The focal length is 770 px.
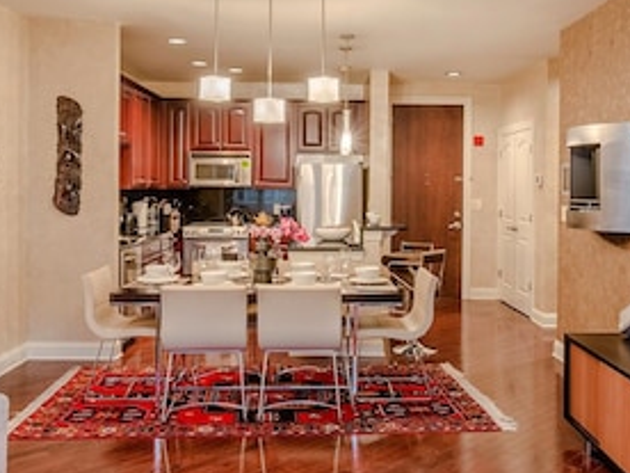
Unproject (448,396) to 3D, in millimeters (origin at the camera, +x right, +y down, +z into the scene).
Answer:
(855, 1011, 4910)

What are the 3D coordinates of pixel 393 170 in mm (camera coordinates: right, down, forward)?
(961, -807, 9260)

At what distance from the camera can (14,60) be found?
18.7 feet

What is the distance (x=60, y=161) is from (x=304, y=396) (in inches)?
103

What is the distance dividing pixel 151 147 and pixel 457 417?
4.72 metres

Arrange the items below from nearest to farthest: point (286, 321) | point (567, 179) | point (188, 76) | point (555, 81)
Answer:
point (286, 321) → point (567, 179) → point (555, 81) → point (188, 76)

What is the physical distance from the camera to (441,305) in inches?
343

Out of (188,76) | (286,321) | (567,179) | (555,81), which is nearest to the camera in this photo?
(286,321)

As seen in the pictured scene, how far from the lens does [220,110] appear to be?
8.77 meters

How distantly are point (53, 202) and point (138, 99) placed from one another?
72.6 inches

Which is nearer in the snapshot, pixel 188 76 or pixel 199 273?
pixel 199 273

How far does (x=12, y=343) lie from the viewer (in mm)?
5813

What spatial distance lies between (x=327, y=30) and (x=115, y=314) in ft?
9.07

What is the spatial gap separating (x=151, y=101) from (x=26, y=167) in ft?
7.89

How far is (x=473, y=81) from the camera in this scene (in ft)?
29.4

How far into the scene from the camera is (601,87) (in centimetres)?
510

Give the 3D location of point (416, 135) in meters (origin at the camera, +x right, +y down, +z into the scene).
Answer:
(1.24, -1.23, 9.28)

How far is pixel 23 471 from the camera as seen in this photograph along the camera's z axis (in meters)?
3.69

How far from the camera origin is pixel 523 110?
818 centimetres

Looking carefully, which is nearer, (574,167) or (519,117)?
(574,167)

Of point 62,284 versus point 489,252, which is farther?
point 489,252

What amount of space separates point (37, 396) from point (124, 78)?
315 cm

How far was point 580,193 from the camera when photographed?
5.01 metres
